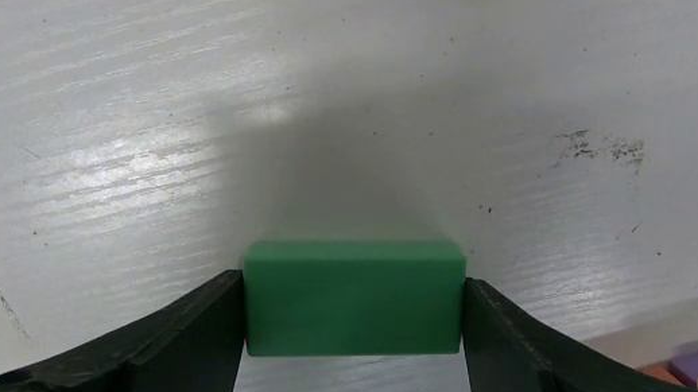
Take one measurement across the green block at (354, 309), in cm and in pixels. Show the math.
True size ≈ 3.1 cm
Opposite edges: (354, 243), (354, 354)
Size in the image = 354 - 243 = 111 px
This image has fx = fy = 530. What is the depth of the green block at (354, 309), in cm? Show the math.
Distance = focal length · true size / size in the image = 530 · 3.1 / 111 = 14.8 cm
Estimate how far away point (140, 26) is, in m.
0.132
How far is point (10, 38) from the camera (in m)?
0.131
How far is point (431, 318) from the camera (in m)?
0.145
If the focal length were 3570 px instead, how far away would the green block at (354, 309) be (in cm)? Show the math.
Distance = focal length · true size / size in the image = 3570 · 3.1 / 111 = 99.7 cm
